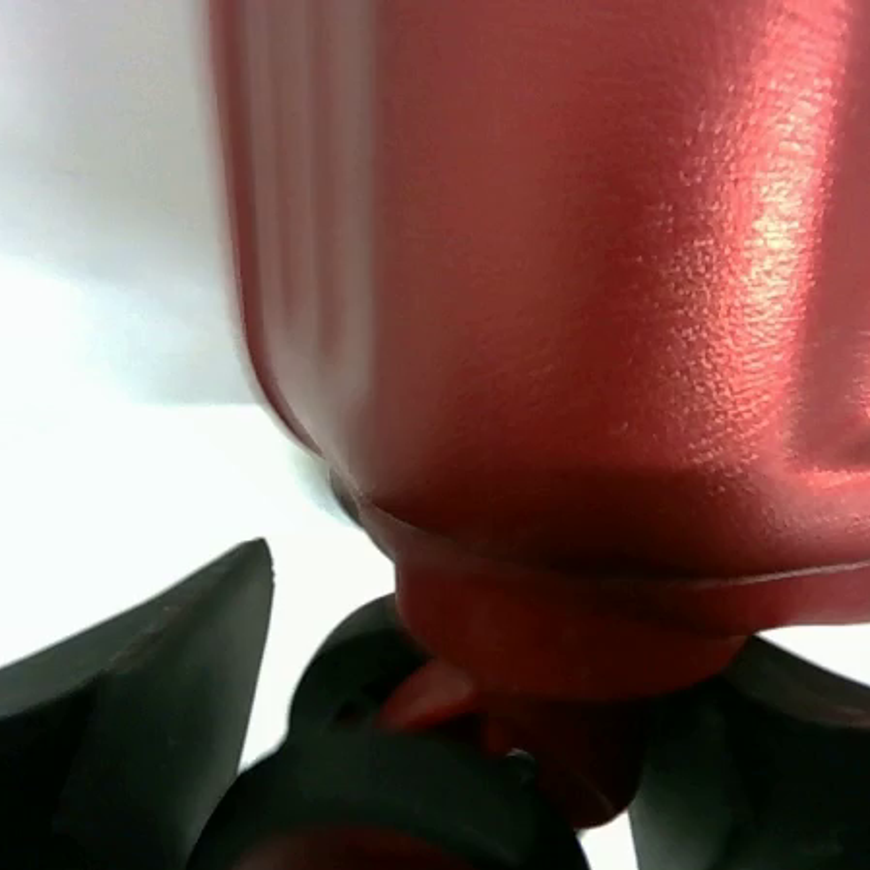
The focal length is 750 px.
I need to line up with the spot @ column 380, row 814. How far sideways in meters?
Something like 0.003 m left.
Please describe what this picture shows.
The picture shows a close-up of a shiny red object with a narrower lower section, above dark curved parts and gripper fingers, against a bright white background.
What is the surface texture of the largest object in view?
The surface is glossy and finely pebbled, with a leather-like grain visible in the highlight.
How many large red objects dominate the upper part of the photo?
Only one.
